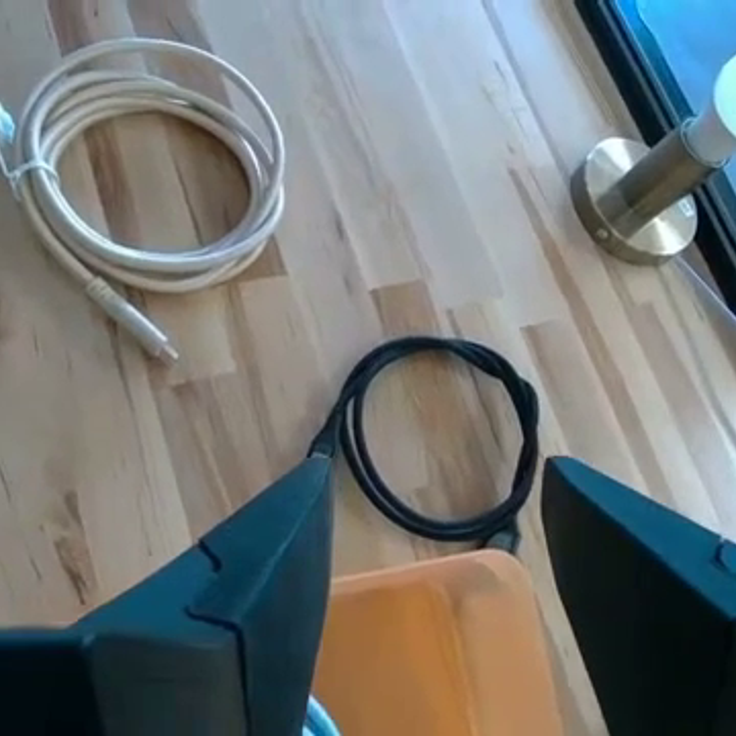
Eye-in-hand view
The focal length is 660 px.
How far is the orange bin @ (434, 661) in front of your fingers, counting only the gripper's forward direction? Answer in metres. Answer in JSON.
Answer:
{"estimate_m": 0.164}
